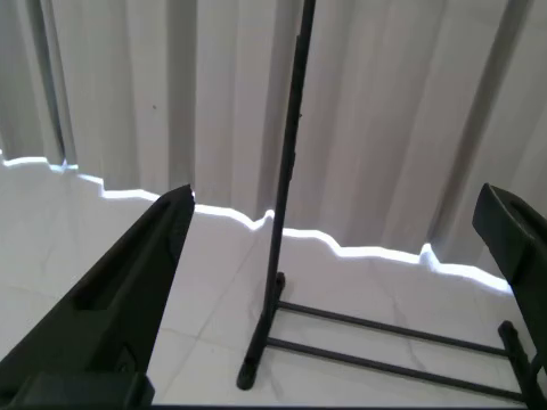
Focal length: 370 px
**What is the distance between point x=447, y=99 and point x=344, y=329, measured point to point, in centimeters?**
74.3cm

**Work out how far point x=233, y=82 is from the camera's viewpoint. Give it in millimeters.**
1242mm

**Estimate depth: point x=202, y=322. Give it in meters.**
1.021m

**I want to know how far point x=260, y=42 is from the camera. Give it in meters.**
1.151m

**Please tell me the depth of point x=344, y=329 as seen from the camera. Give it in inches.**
41.3in

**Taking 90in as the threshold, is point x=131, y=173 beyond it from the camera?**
nope

